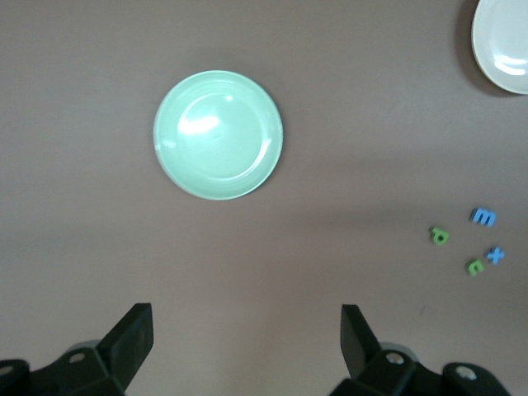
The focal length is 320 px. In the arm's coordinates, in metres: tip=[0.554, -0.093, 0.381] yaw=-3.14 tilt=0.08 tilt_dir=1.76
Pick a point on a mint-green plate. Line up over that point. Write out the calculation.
Mint-green plate: at (219, 125)
Where the gripper would land: (257, 200)
Error right in the image: about -0.059 m
Error up in the image: about 0.125 m
Image right, in the arm's axes = (cos(yaw), sin(yaw)) = (cos(-3.14), sin(-3.14)) = (-1.000, -0.002)
Image up, in the arm's axes = (-sin(yaw), cos(yaw)) = (0.002, -1.000)
Move = error right * image right + error up * image up = -0.059 * (-1.000, -0.002) + 0.125 * (0.002, -1.000) = (0.059, -0.125) m
Goal = tip + move = (0.554, -0.093) + (0.059, -0.125) = (0.613, -0.218) m
Length of the move = sqrt(0.059^2 + (-0.125)^2) = 0.138 m
Lined up before moving (within 0.02 m)? 0.138 >= 0.02, so no
